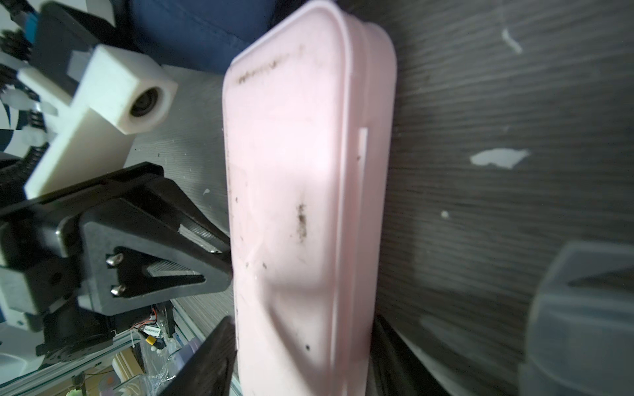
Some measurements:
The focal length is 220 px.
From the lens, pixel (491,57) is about 0.065 metres away.
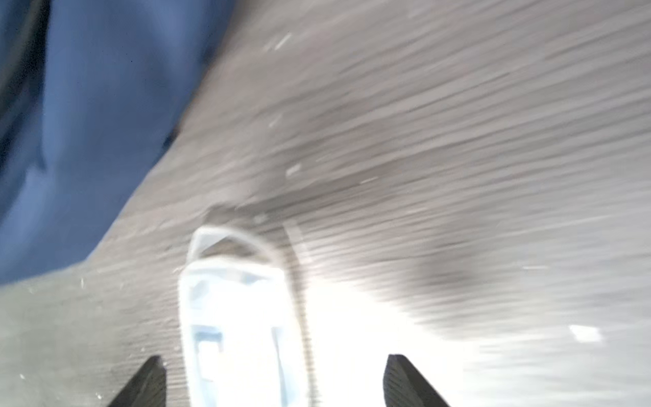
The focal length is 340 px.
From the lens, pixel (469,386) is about 0.130 metres away.
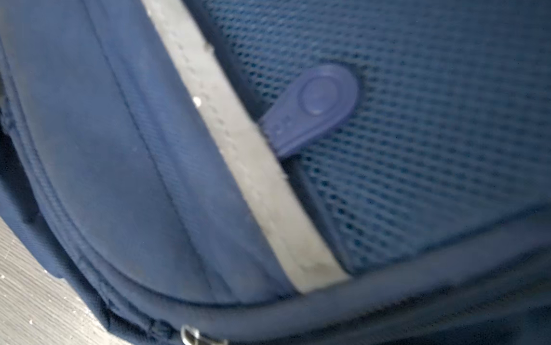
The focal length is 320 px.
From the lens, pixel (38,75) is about 0.096 metres away.
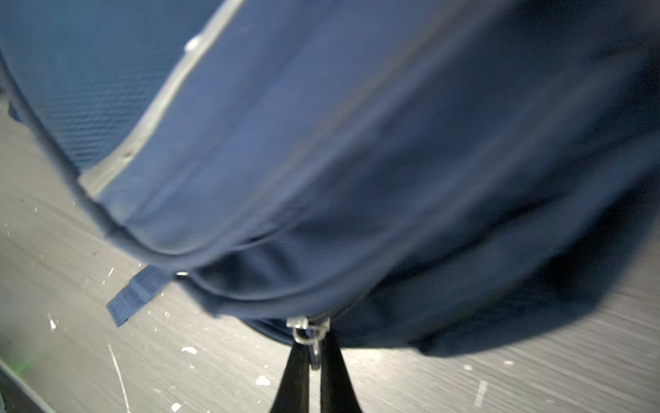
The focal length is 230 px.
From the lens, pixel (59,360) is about 0.279 metres away.
